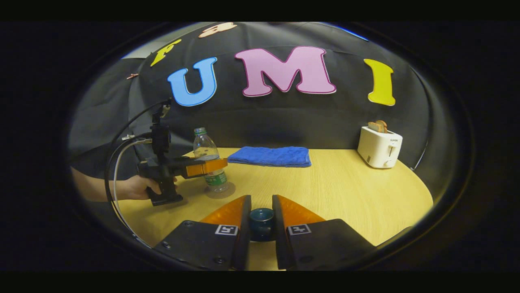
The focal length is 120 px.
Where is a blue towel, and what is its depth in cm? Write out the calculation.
Pixel: (291, 156)
Edges: (228, 156), (308, 156)
Size in the image = 308 - 228 = 80 px
Actual size ≈ 35.3 cm
Depth = focal length * actual size / size in the image = 120 * 35.3 / 80 = 53.0 cm
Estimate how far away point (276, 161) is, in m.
0.488
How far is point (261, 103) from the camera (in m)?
0.467
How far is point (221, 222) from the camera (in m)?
0.081
